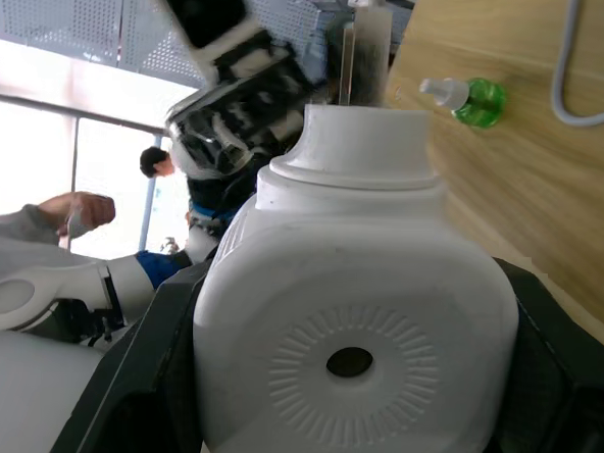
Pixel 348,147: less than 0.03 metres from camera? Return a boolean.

False

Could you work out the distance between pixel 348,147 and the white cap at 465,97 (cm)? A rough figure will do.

36 centimetres.

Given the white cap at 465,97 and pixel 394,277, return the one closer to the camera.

Pixel 394,277.

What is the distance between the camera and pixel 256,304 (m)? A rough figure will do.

0.06 metres.

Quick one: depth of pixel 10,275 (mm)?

328 millimetres.

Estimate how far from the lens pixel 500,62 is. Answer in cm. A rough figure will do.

40 centimetres.

